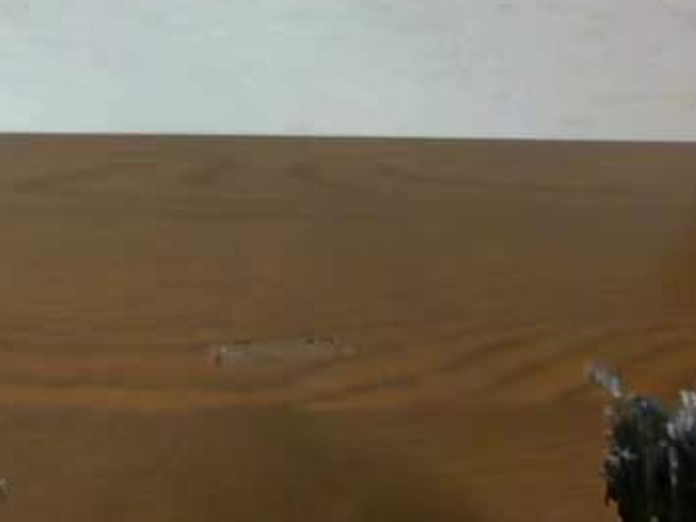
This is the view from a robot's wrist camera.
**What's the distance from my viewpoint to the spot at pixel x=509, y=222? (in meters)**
0.522 m

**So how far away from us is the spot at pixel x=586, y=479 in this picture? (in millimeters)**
317 mm

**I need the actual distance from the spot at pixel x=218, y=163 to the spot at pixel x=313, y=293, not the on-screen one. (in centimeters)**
20.2 cm

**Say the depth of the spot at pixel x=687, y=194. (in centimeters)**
60.1 cm

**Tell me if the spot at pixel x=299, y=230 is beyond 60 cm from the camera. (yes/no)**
no

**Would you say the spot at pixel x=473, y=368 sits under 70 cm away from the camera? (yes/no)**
yes

